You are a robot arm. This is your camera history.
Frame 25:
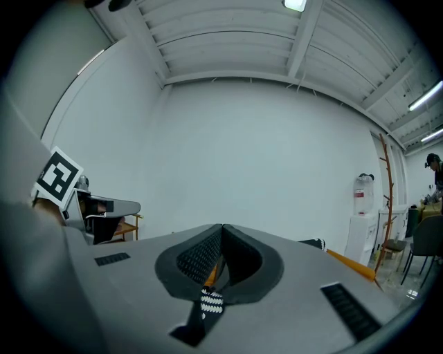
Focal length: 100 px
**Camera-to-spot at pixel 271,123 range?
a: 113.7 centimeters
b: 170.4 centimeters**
a

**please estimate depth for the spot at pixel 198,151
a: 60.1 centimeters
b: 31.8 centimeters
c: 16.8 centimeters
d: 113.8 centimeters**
d

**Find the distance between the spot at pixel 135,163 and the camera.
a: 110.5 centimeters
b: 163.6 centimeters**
a

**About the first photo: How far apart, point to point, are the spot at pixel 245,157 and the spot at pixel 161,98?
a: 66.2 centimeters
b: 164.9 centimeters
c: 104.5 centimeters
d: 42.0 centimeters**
b

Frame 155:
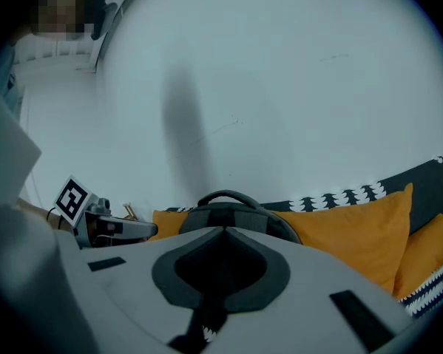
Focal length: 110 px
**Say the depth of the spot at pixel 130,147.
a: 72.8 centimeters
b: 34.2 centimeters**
a

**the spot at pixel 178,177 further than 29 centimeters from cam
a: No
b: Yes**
b

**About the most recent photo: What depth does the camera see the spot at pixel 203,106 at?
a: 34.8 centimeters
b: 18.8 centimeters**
a

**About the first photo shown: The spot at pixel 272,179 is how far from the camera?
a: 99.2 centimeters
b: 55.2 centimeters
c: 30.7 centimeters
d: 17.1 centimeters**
a

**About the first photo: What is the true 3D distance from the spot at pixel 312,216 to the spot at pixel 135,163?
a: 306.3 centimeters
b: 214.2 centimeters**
b

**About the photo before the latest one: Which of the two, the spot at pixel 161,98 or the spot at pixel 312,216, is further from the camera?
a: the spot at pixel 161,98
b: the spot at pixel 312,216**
a

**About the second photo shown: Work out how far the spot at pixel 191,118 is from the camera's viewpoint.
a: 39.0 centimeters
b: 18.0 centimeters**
a

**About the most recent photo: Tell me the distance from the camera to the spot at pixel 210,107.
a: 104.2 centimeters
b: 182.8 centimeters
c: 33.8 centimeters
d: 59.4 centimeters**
c

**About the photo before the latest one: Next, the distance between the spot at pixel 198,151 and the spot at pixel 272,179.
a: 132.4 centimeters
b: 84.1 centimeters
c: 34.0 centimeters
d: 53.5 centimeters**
b

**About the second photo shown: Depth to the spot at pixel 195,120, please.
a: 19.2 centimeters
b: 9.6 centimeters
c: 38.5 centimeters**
c

